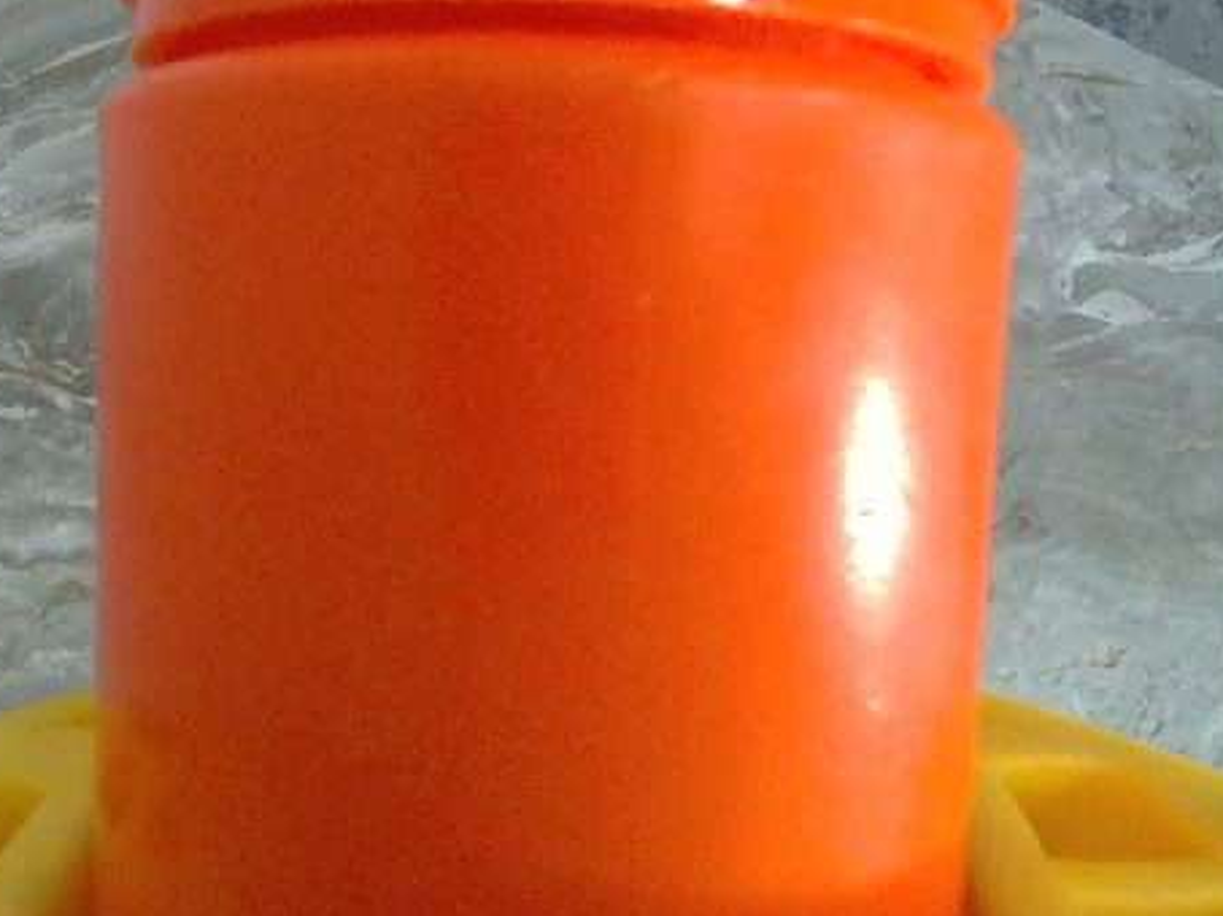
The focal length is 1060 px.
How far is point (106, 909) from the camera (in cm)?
6.1
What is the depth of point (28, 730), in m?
0.07
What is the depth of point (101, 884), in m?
0.06
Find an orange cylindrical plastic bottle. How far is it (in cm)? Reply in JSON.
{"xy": [565, 166], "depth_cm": 4.8}
